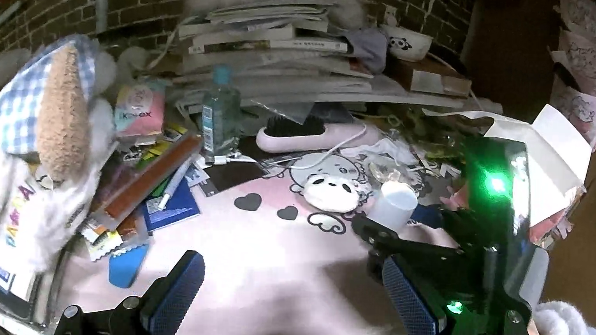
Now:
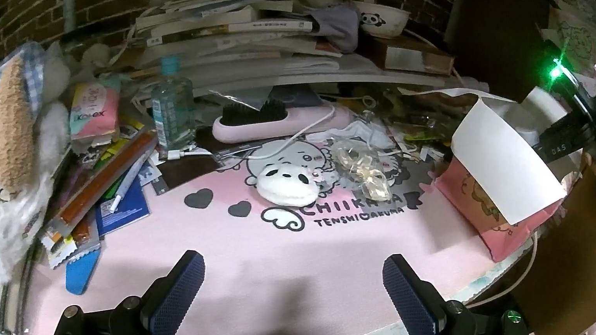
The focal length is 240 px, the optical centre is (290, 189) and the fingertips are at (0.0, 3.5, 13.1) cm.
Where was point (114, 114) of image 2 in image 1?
[161, 116]
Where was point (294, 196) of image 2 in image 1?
[338, 203]
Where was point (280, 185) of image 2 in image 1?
[326, 193]
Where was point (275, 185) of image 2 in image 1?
[322, 192]
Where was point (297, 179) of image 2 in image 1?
[341, 188]
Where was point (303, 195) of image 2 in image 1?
[346, 203]
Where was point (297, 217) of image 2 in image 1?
[339, 222]
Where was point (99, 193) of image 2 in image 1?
[147, 190]
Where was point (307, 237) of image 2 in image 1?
[348, 240]
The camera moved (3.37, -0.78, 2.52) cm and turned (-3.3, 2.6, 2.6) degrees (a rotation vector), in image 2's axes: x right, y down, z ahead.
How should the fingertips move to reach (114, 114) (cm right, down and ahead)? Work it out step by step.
Match in image 1: (161, 116)
Lens distortion: too large to triangulate
Depth ≈ 21.8 cm
Right of the camera ≈ -21.0 cm
Down from the camera ≈ -8.9 cm
From the fingertips = (right, down, depth) − fingertips = (-21.0, -8.9, 21.8) − (0.0, 3.5, 13.1) = (-21.0, -12.4, 8.7) cm
Would closing now pinch that exact spot? no
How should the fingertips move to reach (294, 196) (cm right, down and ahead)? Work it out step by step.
Match in image 1: (338, 203)
Lens distortion: small
Corrected for the turn = (338, 203) rotated by (3.3, -2.6, -2.6) degrees = (327, 187)
Disparity in x = 327 − 294 = 33 px
Pixels from centre = 327 − 290 = 37 px
Depth = (focal length × move right − pixels from centre × move ahead) ÷ disparity = (240 × 3.37 − 37 × 2.52) ÷ 33 = (808.8 − 93.24) ÷ 33 = 715.56 ÷ 33 = 21.7 cm
Right of the camera = (x − centre x) × depth ÷ focal length = (294 − 290) × 21.7 ÷ 240 = 0.4 cm
Down from the camera = (y − centre y) × depth ÷ focal length = (196 − 189) × 21.7 ÷ 240 = 0.6 cm
From the fingertips = (right, down, depth) − fingertips = (0.4, 0.6, 21.7) − (0.0, 3.5, 13.1) = (0.4, -2.9, 8.6) cm
Would closing now pinch that exact spot? no
